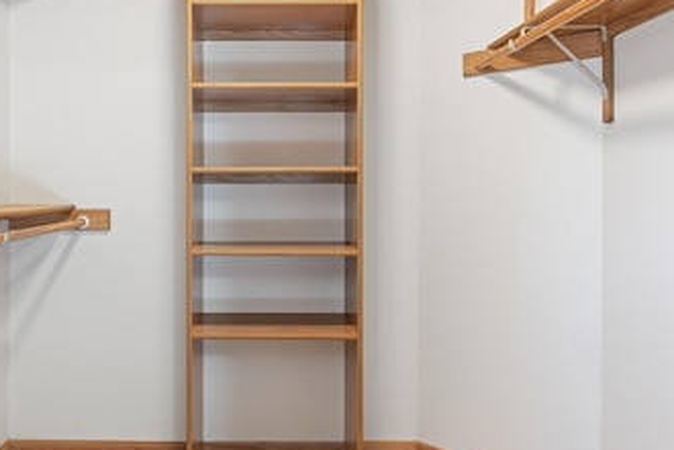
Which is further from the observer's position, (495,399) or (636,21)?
(495,399)

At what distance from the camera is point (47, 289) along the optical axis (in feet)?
8.45

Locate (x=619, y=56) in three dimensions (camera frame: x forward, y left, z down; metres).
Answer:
(2.14, -0.91, -0.55)

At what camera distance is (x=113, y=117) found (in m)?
2.58

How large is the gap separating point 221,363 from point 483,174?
1329 millimetres

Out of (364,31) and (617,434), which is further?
(364,31)

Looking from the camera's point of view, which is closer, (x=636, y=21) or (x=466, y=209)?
(x=636, y=21)

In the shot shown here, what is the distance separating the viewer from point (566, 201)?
234 centimetres

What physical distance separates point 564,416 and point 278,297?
116 centimetres

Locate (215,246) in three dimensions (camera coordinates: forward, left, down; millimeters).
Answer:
(2447, 486, 82)

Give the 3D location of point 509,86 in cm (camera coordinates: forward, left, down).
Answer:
(244, -64, -52)

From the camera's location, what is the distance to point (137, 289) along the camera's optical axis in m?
2.63

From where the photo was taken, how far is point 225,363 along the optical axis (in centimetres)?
268

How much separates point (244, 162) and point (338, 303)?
28.4 inches

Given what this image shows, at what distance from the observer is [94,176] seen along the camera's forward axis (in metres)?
2.58

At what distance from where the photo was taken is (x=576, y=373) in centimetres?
235

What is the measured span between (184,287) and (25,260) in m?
0.69

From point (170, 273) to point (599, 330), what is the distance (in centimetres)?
165

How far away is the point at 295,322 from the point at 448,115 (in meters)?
1.04

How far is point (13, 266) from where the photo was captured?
254 centimetres

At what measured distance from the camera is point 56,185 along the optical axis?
101 inches
